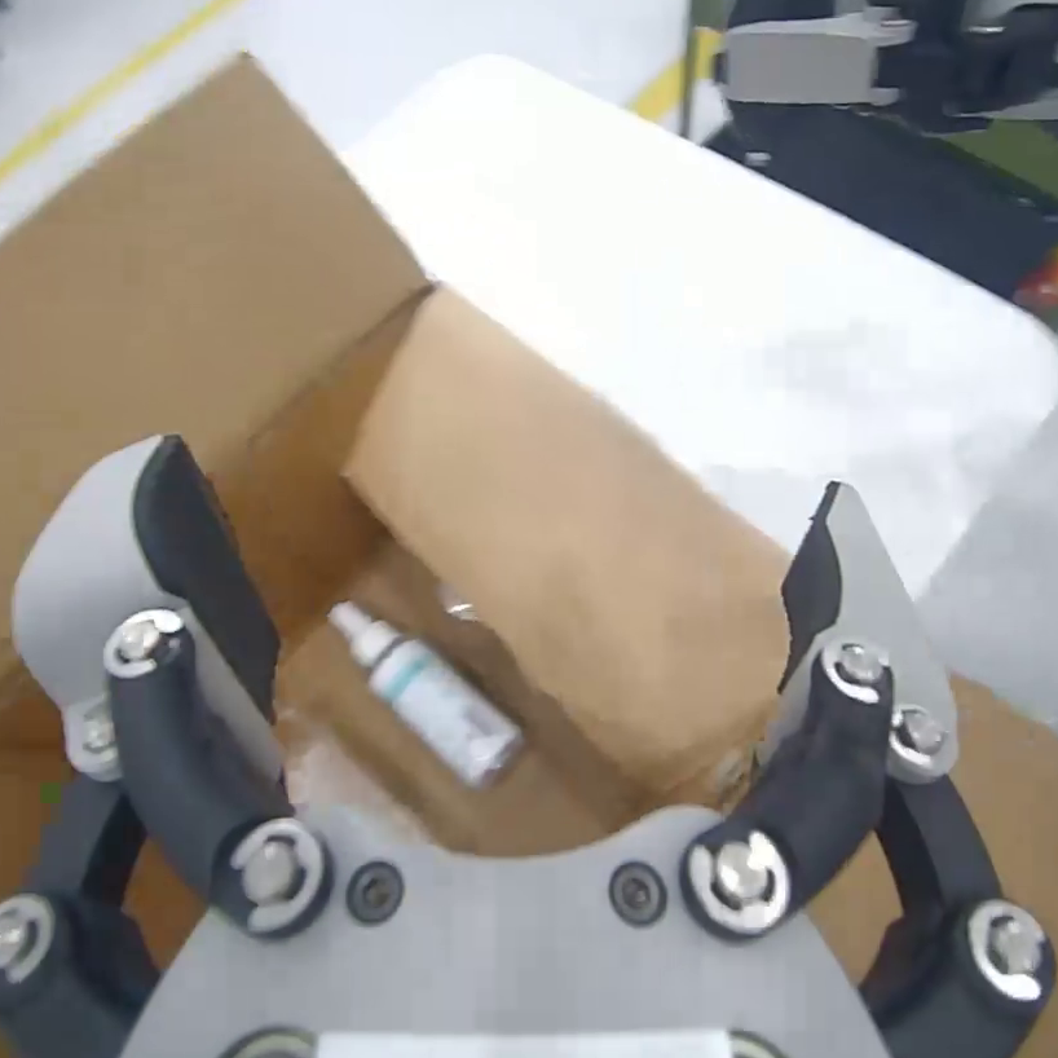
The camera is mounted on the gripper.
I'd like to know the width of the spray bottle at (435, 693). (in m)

about 0.041 meters

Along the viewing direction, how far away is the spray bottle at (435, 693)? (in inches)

about 13.7 inches

